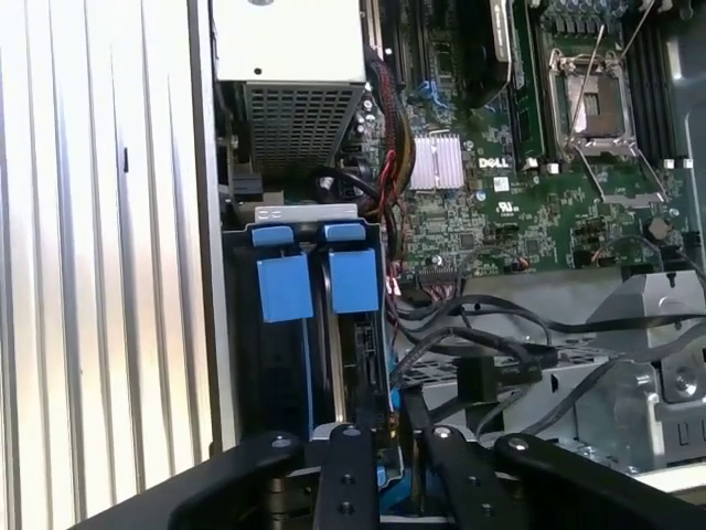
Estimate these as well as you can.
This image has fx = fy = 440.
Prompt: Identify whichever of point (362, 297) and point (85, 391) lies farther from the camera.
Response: point (85, 391)

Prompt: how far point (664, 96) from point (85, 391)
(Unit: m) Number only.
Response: 0.534

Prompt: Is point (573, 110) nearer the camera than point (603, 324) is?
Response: nope

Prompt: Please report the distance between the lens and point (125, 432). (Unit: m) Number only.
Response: 0.305

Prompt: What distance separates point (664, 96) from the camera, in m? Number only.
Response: 0.389

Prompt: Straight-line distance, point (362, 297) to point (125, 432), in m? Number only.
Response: 0.226

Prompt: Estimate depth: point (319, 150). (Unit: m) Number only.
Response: 0.266

